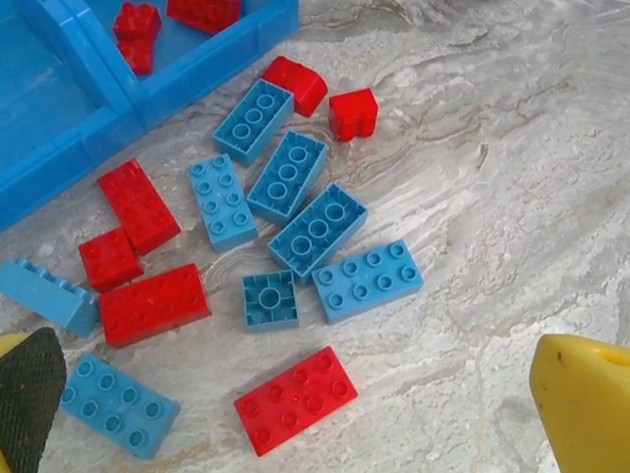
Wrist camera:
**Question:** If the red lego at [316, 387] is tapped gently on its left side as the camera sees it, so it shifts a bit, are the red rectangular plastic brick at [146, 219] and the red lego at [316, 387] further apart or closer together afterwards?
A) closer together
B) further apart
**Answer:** B

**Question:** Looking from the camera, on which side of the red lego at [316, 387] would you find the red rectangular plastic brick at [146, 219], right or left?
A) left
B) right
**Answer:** A

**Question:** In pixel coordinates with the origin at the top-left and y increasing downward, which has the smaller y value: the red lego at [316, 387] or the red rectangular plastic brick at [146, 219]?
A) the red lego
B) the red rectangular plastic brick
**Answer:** B

